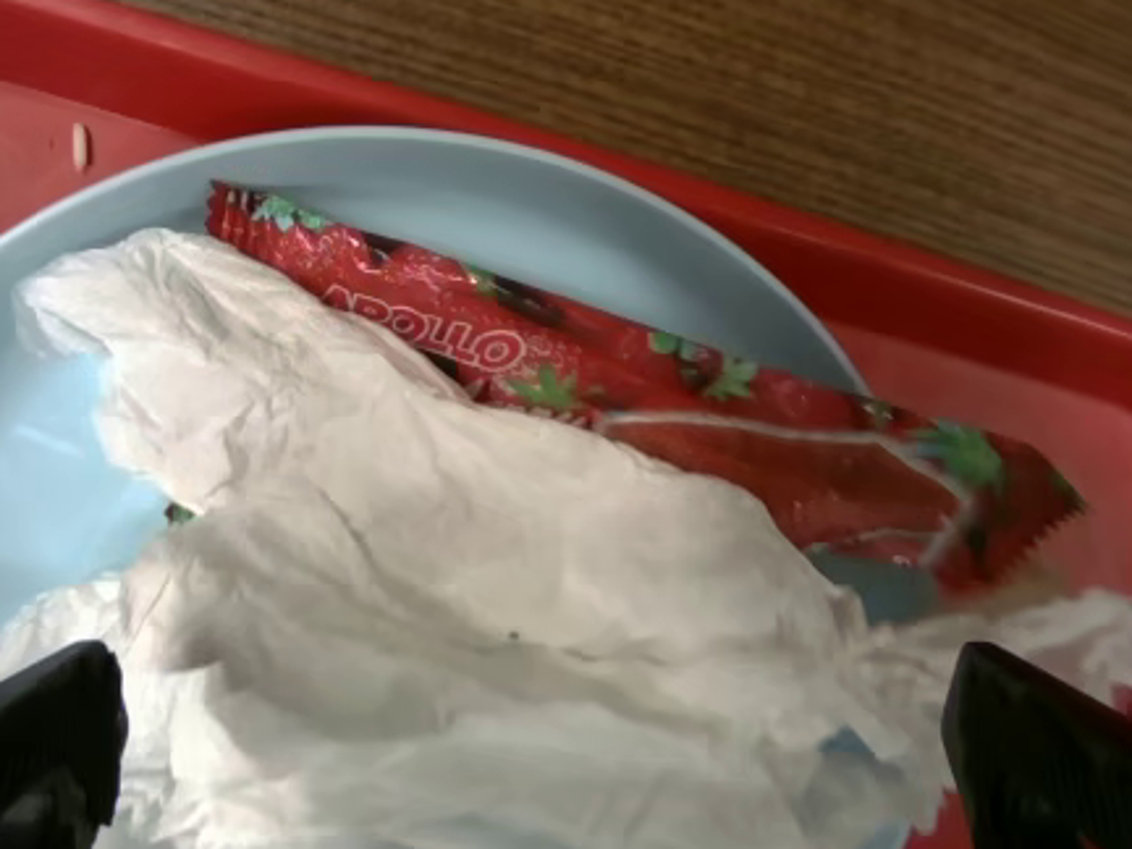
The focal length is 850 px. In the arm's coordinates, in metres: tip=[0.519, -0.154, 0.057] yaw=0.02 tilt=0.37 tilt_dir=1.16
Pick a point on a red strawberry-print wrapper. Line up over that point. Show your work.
Red strawberry-print wrapper: at (886, 486)
Going straight down, the gripper lands at: (496, 576)
Error right in the picture ≈ 0.063 m
Error up in the picture ≈ 0.013 m
Picture right, in the arm's axes = (cos(yaw), sin(yaw)) = (cos(0.02), sin(0.02)) = (1.000, 0.020)
Picture up, in the arm's axes = (-sin(yaw), cos(yaw)) = (-0.020, 1.000)
Move = error right × picture right + error up × picture up = 0.063 × (1.000, 0.020) + 0.013 × (-0.020, 1.000) = (0.063, 0.014) m
Target = tip + move = (0.519, -0.154) + (0.063, 0.014) = (0.582, -0.140) m
Length of the move = √(0.063² + 0.014²) = 0.065 m
Already lined up (within 0.02 m)? 0.065 ≥ 0.02, so no
